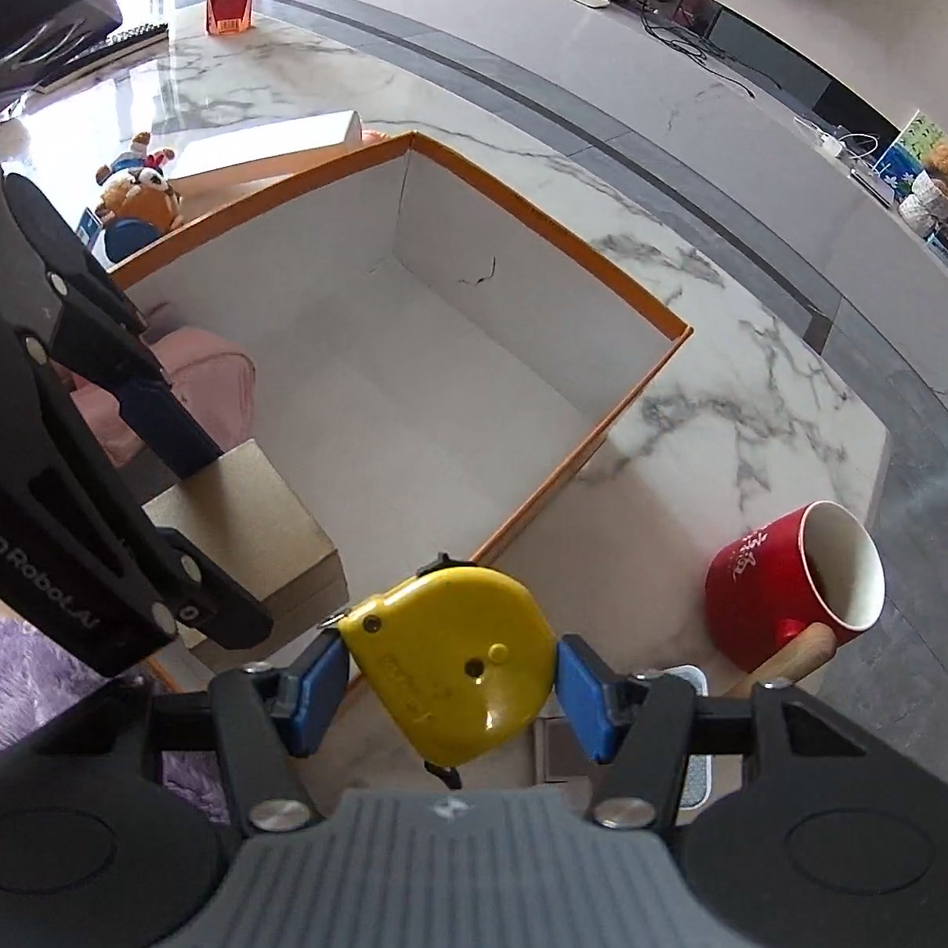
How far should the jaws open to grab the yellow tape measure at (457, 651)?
1.5 in
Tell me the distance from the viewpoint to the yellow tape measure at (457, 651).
4.6 in
